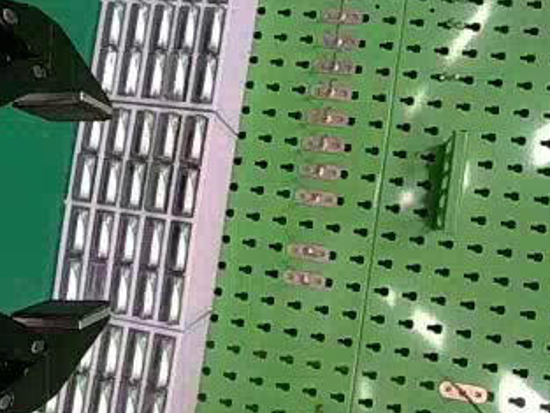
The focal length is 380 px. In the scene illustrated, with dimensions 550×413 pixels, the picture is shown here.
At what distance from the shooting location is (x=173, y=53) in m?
0.584

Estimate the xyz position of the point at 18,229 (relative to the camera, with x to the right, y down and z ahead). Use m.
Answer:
(-0.349, 0.031, 0.511)

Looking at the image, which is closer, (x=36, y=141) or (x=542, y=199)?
(x=36, y=141)

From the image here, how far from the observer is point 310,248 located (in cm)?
69.2

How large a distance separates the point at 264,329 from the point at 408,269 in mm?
286

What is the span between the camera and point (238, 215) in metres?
0.713

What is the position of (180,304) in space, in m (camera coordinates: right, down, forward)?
(-0.141, 0.146, 0.560)

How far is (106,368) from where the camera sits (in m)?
0.562

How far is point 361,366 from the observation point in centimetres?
66.6

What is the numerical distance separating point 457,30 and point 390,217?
360 mm

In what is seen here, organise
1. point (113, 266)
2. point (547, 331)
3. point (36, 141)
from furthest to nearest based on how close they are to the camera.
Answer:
point (547, 331)
point (113, 266)
point (36, 141)

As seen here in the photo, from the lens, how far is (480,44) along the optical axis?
26.74 inches

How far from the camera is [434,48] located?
0.689 meters

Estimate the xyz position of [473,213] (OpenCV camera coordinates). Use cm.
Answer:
(34.7, 1.2, 66.1)

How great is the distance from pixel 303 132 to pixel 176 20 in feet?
0.924

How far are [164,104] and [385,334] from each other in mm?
535

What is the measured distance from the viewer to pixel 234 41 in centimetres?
62.6

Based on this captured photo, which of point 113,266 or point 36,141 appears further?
point 113,266

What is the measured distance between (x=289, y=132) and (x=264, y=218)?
0.167 m

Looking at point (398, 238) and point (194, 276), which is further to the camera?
point (398, 238)

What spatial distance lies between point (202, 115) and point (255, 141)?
0.539 feet

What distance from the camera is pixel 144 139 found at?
1.893ft

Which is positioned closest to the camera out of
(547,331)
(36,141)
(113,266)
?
(36,141)
